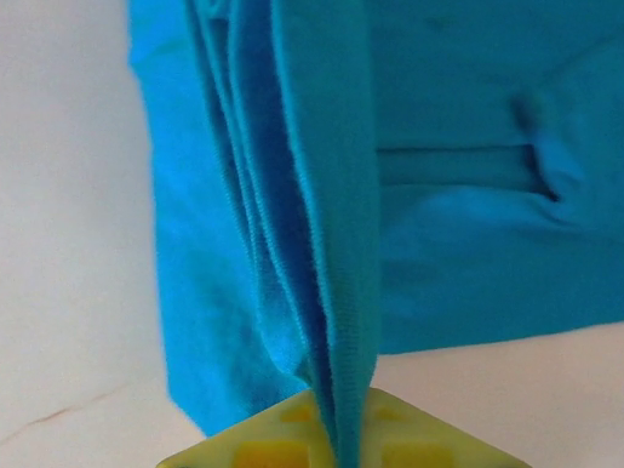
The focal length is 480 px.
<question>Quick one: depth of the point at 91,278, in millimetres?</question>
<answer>In this image, the depth of the point at 91,278 is roughly 216 mm.</answer>
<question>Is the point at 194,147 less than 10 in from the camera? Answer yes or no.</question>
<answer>Yes.</answer>
